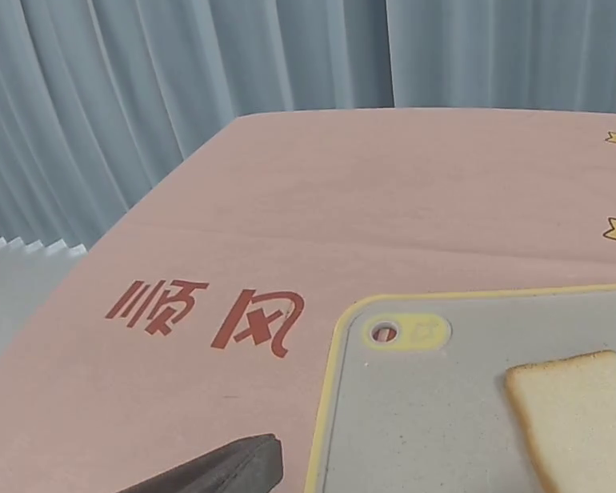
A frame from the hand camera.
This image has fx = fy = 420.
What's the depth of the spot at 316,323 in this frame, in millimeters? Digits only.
236

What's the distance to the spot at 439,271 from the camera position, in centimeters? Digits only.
24.2

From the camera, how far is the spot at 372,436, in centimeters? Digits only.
17.1

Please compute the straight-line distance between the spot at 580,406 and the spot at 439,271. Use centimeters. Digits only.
12.0

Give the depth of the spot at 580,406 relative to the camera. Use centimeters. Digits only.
13.7

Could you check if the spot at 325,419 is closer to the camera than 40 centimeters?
yes

